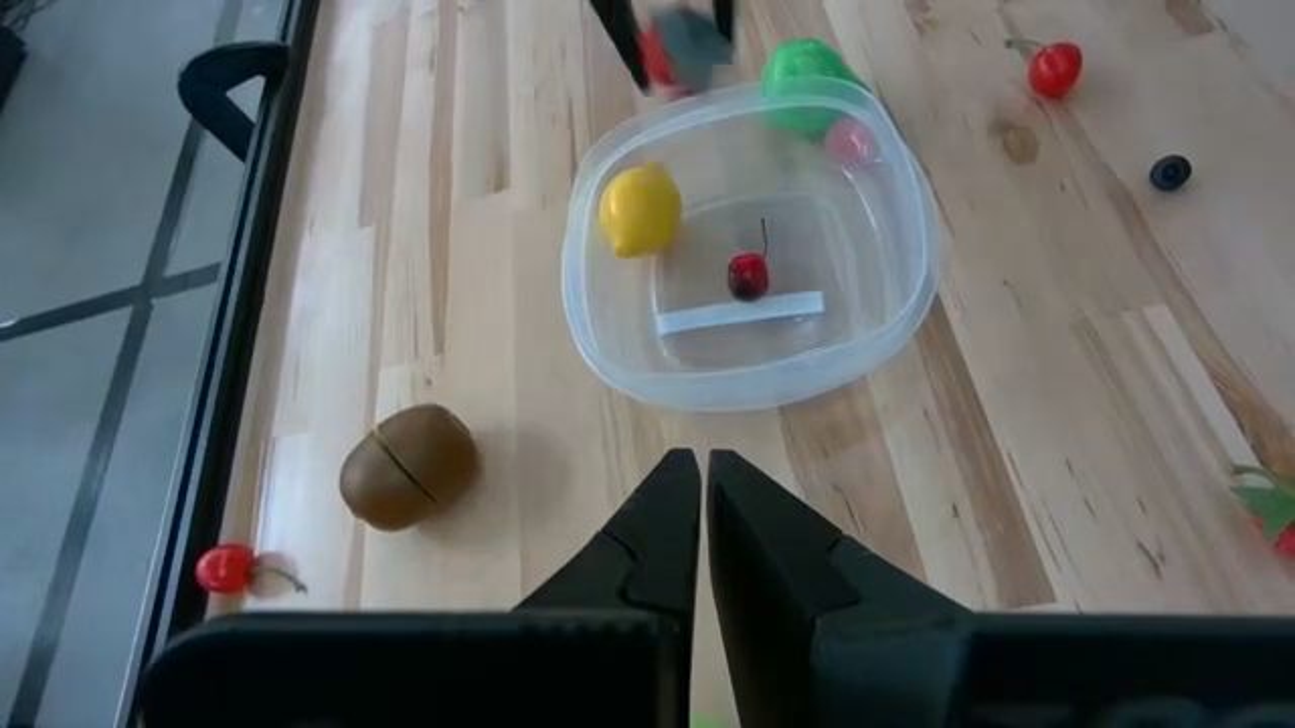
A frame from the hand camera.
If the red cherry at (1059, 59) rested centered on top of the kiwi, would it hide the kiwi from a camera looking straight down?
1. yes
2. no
2
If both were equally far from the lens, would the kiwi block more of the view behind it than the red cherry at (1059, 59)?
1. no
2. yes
2
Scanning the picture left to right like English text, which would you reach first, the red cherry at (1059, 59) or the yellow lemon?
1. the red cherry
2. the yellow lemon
2
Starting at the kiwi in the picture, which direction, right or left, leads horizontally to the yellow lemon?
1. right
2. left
1
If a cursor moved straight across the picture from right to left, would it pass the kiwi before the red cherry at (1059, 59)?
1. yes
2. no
2
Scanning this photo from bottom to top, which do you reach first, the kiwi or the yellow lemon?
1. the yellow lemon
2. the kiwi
2
